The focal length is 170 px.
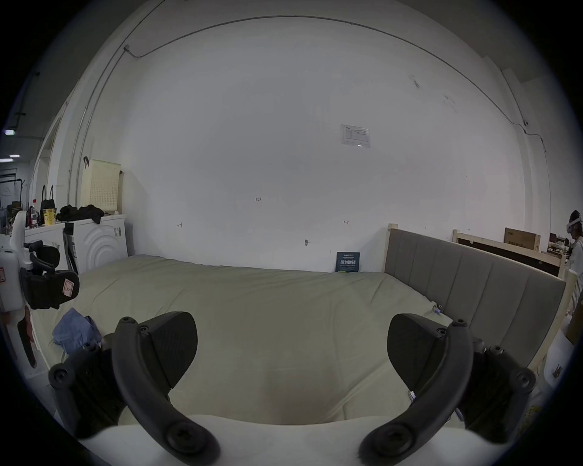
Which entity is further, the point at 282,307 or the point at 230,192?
the point at 230,192

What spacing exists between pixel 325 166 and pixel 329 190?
0.17m

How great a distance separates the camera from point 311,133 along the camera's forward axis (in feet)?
3.53

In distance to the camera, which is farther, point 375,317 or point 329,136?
point 329,136

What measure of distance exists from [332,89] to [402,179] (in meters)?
0.89

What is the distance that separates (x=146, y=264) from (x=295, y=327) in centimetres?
110.4

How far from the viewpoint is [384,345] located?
0.41 m

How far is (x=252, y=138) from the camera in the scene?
1.08 m

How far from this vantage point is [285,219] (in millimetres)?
1158

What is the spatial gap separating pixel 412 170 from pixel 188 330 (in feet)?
5.07

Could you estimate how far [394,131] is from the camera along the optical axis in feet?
3.46

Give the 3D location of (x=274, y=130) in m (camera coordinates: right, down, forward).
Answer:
(-0.123, -0.720, 1.075)

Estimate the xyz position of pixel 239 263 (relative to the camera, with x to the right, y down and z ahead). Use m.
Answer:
(-0.376, 0.221, 1.196)

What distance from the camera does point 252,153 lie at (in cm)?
109.8

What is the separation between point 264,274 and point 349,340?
2.139 feet

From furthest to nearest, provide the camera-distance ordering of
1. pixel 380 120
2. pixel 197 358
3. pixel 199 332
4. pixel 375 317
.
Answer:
1. pixel 380 120
2. pixel 375 317
3. pixel 199 332
4. pixel 197 358

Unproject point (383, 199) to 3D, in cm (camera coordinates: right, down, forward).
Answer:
(66.8, -24.8, 113.2)

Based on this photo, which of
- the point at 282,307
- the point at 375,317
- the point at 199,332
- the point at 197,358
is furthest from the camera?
the point at 282,307

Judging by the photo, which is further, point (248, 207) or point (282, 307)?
point (248, 207)

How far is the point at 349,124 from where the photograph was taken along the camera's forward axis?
1061 millimetres

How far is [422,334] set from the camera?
0.05 m

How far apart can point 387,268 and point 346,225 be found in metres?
0.41

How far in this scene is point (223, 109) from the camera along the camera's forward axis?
104.6cm
